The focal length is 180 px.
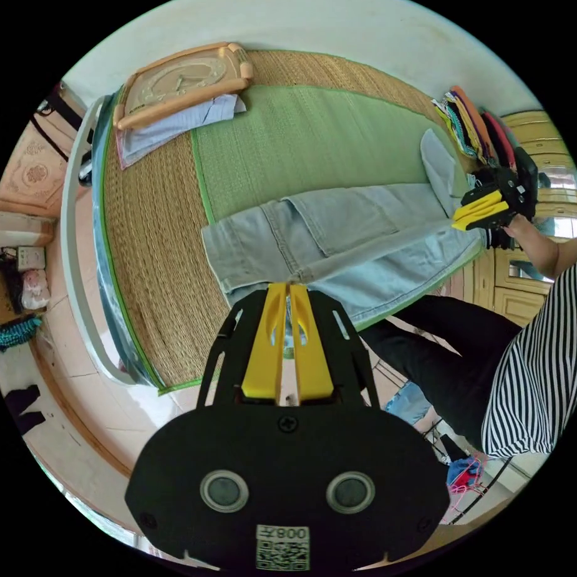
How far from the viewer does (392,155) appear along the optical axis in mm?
306

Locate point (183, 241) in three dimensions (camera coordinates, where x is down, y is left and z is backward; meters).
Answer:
(-0.074, 0.166, -0.243)

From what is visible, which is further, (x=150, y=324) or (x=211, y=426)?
(x=150, y=324)

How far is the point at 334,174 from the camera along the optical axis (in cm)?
28.3

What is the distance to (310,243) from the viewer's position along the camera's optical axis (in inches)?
10.84

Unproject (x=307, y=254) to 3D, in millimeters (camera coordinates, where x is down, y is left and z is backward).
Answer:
(-54, -30, -274)

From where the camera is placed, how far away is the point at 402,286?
32.1cm

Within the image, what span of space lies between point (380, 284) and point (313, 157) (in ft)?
0.89

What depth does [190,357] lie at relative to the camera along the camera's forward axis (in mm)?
259

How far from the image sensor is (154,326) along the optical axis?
0.24 meters

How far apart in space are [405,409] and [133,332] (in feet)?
2.41

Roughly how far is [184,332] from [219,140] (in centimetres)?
33.9

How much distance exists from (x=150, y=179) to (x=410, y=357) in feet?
2.32

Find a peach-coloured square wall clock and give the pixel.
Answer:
(179, 80)

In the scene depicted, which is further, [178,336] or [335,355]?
[178,336]

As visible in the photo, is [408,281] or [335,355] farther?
[408,281]

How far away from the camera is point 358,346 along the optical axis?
77 mm

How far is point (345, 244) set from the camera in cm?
28.3
